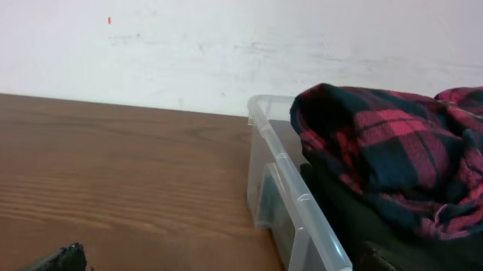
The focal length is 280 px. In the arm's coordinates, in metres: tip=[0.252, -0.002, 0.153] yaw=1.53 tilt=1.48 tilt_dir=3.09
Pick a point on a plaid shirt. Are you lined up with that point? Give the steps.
Plaid shirt: at (386, 152)
Where the gripper would land if it went straight down: below the picture
Error right in the picture ≈ 0.118 m
Error up in the picture ≈ 0.101 m
Picture right, in the arm's axes = (cos(yaw), sin(yaw)) = (cos(1.53), sin(1.53)) = (0.041, 0.999)
Picture up, in the arm's axes = (-sin(yaw), cos(yaw)) = (-0.999, 0.041)
Move = error right × picture right + error up × picture up = 0.118 × (0.041, 0.999) + 0.101 × (-0.999, 0.041) = (-0.096, 0.122) m
New position = tip + move = (0.252, -0.002) + (-0.096, 0.122) = (0.156, 0.120) m
Distance to move = √((-0.096)² + 0.122²) = 0.155 m
Lined up (within 0.02 m)? 0.155 ≥ 0.02, so no
